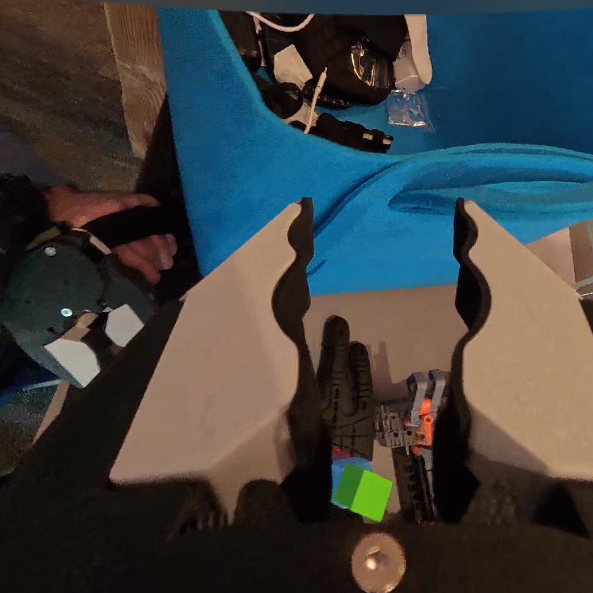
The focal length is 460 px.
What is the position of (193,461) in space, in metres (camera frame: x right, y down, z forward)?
(-0.013, 0.022, 0.070)

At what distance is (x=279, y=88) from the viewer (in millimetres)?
445

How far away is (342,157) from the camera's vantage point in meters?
0.195

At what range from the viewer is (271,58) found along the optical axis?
461 millimetres

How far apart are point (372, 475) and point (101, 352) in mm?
203

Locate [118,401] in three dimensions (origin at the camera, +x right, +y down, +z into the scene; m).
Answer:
(-0.026, 0.015, 0.080)

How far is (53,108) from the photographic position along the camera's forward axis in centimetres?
154.6

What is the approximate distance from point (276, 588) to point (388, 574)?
0.042ft

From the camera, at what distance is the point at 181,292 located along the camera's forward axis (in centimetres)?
43.5

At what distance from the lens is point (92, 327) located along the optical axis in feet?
1.165

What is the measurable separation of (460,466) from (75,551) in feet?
1.240

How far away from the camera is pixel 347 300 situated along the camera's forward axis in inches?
19.14

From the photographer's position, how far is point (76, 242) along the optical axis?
0.308m

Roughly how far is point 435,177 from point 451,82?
0.352 meters

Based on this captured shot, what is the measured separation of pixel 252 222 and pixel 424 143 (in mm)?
336

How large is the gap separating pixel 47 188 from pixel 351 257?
0.881ft

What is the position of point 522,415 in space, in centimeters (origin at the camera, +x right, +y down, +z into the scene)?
(3.5, 1.8, 6.7)

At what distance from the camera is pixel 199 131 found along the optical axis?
270 mm
